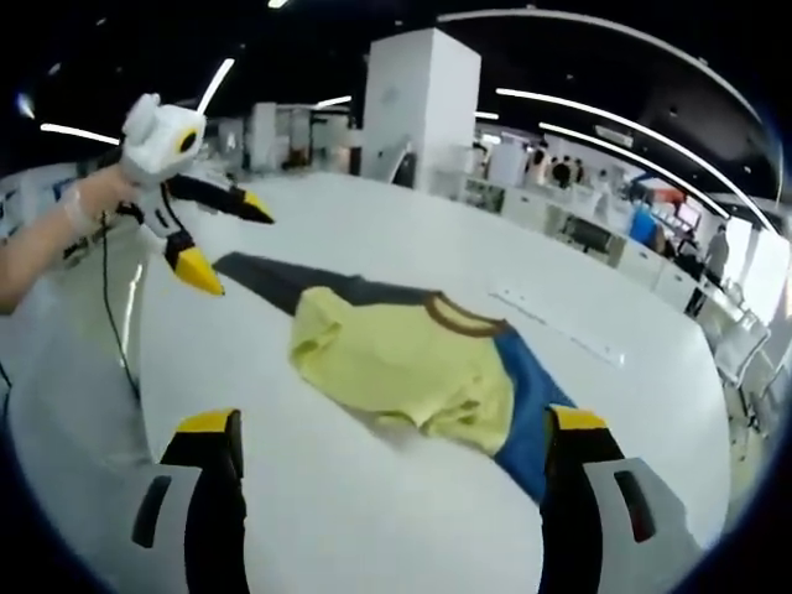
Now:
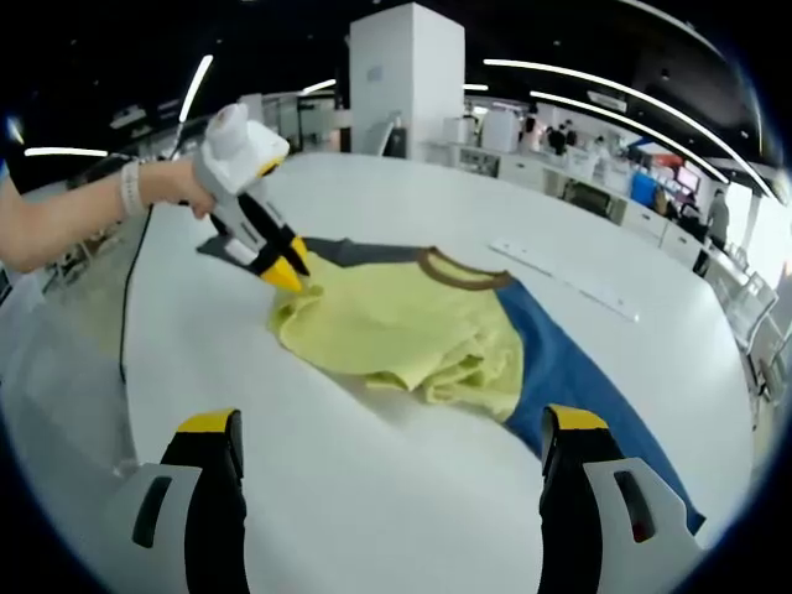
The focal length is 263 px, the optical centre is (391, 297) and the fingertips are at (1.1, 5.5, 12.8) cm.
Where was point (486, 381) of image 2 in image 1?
[479, 421]
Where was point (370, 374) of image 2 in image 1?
[384, 411]
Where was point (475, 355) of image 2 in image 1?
[473, 401]
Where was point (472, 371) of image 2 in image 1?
[469, 413]
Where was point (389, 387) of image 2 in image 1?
[398, 421]
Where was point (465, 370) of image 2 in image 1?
[464, 411]
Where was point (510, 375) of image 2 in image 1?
[500, 416]
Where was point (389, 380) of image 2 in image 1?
[399, 416]
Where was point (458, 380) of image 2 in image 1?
[456, 419]
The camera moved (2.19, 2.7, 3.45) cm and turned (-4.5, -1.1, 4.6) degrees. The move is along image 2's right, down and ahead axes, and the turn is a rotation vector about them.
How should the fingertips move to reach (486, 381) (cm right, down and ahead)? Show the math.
Match in image 1: (479, 421)
Lens distortion: too large to triangulate
Estimated depth ~ 21.2 cm
Right of the camera ~ 8.4 cm
Down from the camera ~ 7.4 cm
From the fingertips = (right, down, depth) - fingertips = (8.4, 7.4, 21.2) - (1.1, 5.5, 12.8) = (7.3, 1.9, 8.4) cm
Between the fingers? no
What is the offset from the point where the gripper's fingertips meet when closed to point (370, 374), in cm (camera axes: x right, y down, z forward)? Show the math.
Match in image 1: (384, 411)
Lens distortion: small
Corrected for the turn = (384, 411) rotated by (4.5, 1.1, -4.6) degrees = (397, 387)
Disparity in x = 397 - 370 = 27 px
Pixels from centre = 397 - 391 = 6 px
Depth = (focal length * move right - pixels from centre * move ahead) / disparity = (263 * 2.19 - 6 * 3.45) / 27 = (575.97 - 20.7) / 27 = 555.27 / 27 = 20.6 cm
Right of the camera ~ -1.7 cm
Down from the camera ~ 6.2 cm
From the fingertips = (right, down, depth) - fingertips = (-1.7, 6.2, 20.6) - (1.1, 5.5, 12.8) = (-2.8, 0.7, 7.8) cm
Between the fingers? no
